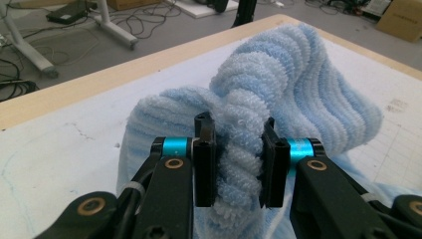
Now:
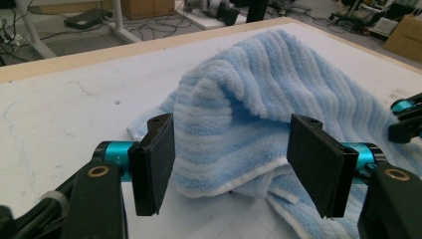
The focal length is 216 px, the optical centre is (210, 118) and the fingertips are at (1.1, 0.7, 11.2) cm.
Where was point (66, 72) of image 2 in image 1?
[60, 110]
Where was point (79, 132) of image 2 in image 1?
[82, 188]
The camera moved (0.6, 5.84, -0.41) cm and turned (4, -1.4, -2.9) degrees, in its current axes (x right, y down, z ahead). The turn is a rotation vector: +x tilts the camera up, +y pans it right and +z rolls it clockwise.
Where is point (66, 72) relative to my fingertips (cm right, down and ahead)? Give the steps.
In image 1: (60, 110)
Lens distortion: small
Without the rotation = (60, 110) rotated by (-4, 1.4, 2.9) degrees = (68, 118)
Disparity in y = 118 - 72 = 46 px
Pixels from centre = 118 - 118 = 0 px
Depth = (focal length * move down - pixels from centre * move ahead) / disparity = (216 * 5.84 - 0 * (-0.41)) / 46 = (1261.44 - 0) / 46 = 1261.44 / 46 = 27.4 cm
Right of the camera ≈ -18.4 cm
Down from the camera ≈ -6.0 cm
From the fingertips = (right, down, depth) - fingertips = (-18.4, -6.0, 27.4) - (1.1, 0.7, 11.2) = (-19.5, -6.7, 16.2) cm
Between the fingers? no
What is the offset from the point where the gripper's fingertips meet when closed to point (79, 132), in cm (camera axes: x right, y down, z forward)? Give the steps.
In image 1: (82, 188)
Lens distortion: small
Without the rotation = (82, 188) rotated by (-4, 1.4, 2.9) degrees = (82, 197)
Disparity in y = 197 - 132 = 65 px
Pixels from centre = 197 - 118 = 79 px
Depth = (focal length * move down - pixels from centre * move ahead) / disparity = (216 * 5.84 - 79 * (-0.41)) / 65 = (1261.44 - (-32.39)) / 65 = 1293.83 / 65 = 19.9 cm
Right of the camera = (x - centre x) * depth / focal length = (79 - 210) * 19.9 / 216 = -12.1 cm
Down from the camera = (y - centre y) * depth / focal length = (132 - 118) * 19.9 / 216 = 1.3 cm
From the fingertips = (right, down, depth) - fingertips = (-12.1, 1.3, 19.9) - (1.1, 0.7, 11.2) = (-13.2, 0.6, 8.7) cm
Between the fingers? no
